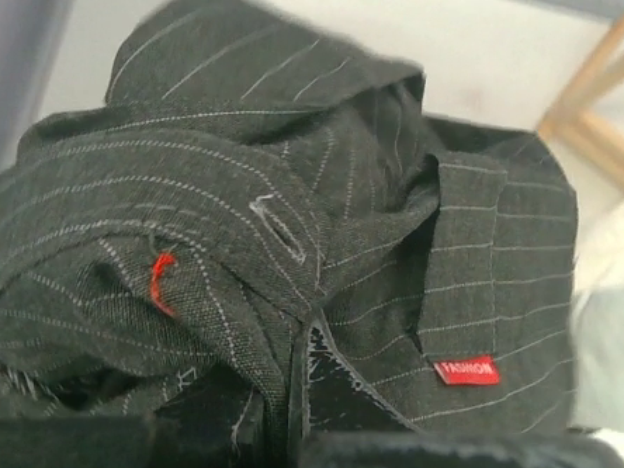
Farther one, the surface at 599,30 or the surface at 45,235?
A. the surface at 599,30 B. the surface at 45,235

A.

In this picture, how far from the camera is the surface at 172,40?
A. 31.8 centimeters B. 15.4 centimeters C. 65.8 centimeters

B.

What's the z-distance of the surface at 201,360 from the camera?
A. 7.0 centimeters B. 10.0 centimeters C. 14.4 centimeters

B.

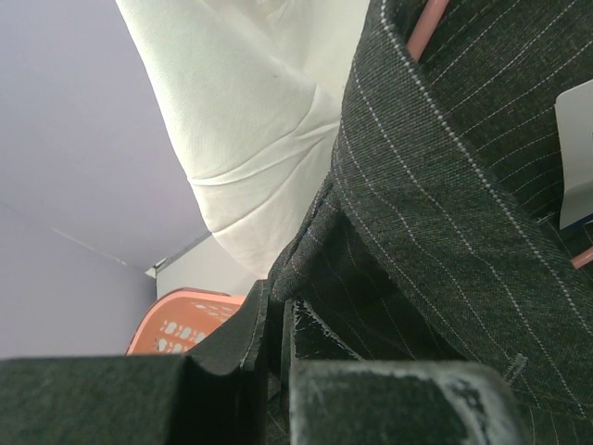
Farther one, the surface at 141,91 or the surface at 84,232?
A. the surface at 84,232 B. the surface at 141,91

A.

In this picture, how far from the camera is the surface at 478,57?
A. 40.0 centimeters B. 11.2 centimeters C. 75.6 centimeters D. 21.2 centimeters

B.

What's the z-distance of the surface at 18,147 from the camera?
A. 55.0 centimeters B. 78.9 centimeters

A.

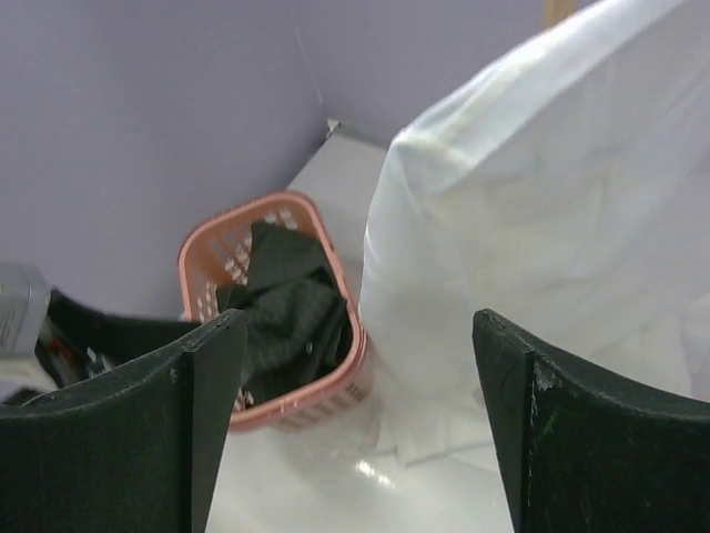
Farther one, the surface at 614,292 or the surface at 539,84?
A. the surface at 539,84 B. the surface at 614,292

B.

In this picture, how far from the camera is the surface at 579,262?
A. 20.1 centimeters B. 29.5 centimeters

B.

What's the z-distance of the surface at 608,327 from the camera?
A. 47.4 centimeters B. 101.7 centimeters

A.

